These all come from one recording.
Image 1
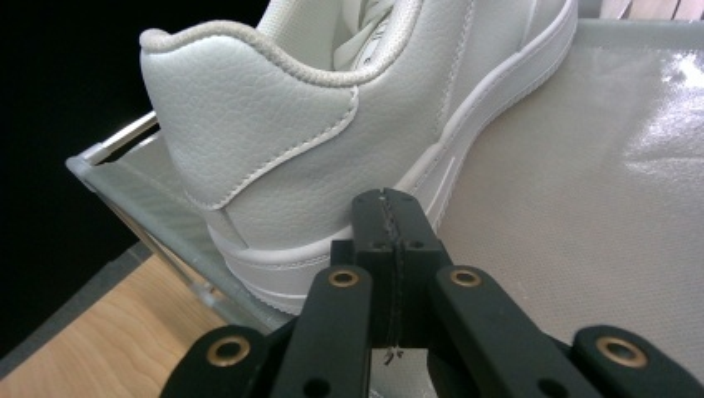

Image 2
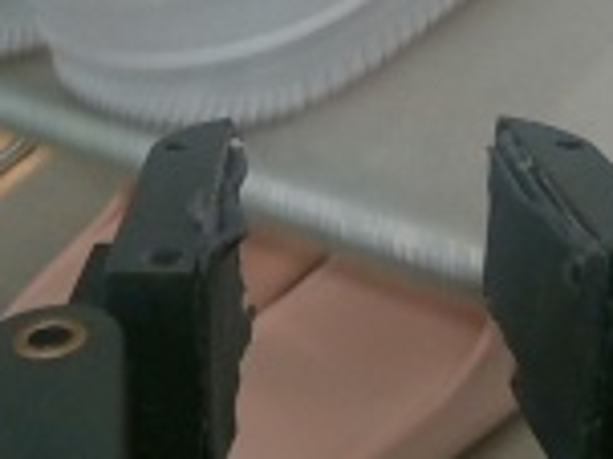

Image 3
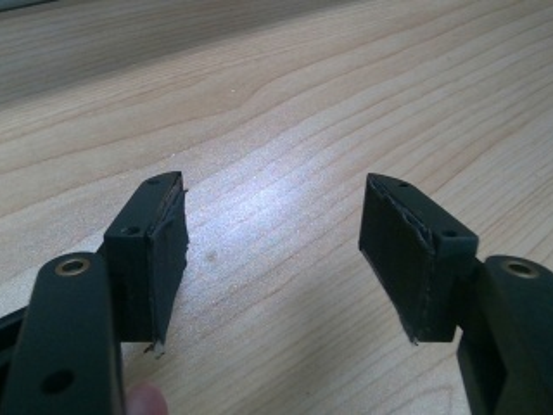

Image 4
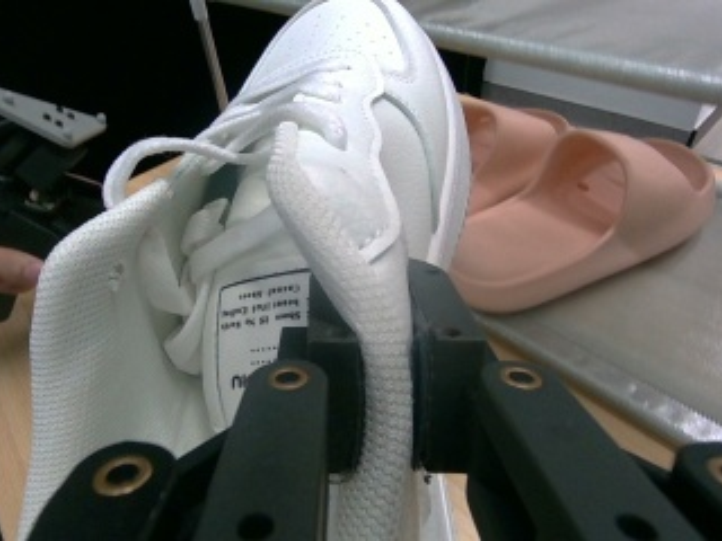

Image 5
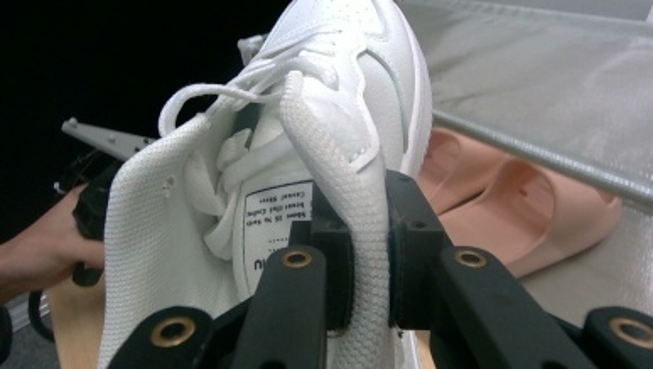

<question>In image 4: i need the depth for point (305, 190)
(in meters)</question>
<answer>0.088m</answer>
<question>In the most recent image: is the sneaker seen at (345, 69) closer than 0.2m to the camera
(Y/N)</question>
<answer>Y</answer>
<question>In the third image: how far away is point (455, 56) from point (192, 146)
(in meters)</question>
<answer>0.152m</answer>
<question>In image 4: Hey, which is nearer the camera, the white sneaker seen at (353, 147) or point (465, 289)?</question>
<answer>the white sneaker seen at (353, 147)</answer>
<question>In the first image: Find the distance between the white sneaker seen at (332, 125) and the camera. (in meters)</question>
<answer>0.083m</answer>
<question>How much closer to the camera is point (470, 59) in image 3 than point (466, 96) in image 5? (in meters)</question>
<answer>0.070m</answer>
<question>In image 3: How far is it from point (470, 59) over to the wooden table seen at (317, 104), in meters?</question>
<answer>0.102m</answer>
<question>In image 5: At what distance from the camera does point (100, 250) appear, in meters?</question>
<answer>0.311m</answer>
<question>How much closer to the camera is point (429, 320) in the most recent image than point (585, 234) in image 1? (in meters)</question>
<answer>0.059m</answer>
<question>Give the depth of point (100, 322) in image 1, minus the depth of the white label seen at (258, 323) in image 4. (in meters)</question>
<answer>0.281m</answer>
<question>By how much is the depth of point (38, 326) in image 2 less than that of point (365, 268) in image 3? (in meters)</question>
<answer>0.061m</answer>
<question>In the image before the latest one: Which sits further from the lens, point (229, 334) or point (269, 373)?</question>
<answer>point (229, 334)</answer>
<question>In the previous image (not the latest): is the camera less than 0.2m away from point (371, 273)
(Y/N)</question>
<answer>Y</answer>
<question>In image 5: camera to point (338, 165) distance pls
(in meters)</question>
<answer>0.085m</answer>
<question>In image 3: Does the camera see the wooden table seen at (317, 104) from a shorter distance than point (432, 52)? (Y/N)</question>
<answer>Y</answer>
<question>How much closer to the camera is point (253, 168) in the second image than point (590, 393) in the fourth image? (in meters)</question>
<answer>0.139m</answer>
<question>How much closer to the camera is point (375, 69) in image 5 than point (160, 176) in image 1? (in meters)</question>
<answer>0.092m</answer>
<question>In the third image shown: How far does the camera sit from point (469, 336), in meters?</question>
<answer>0.076m</answer>
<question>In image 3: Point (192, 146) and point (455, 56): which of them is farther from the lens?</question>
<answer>point (455, 56)</answer>
